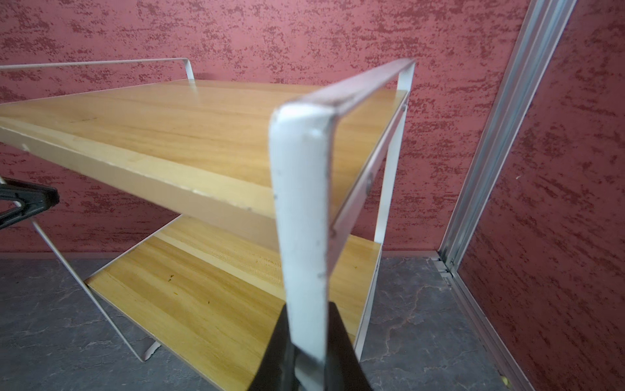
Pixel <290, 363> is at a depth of 7 cm.
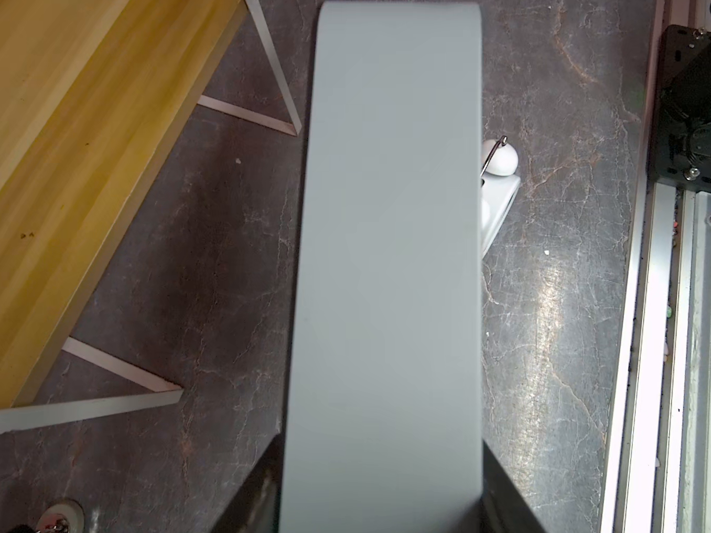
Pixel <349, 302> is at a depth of 7 cm.
